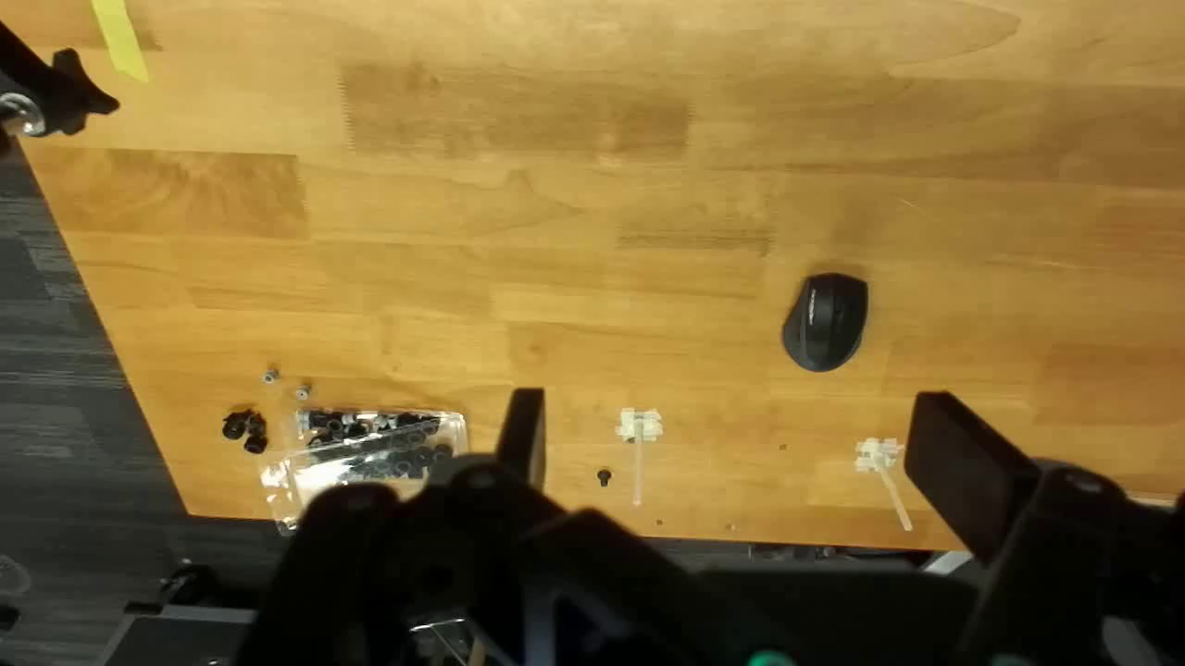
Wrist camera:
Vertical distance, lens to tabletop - 53.9 cm
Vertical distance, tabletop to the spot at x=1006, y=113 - 0.0 cm
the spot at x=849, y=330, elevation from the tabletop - 2.5 cm
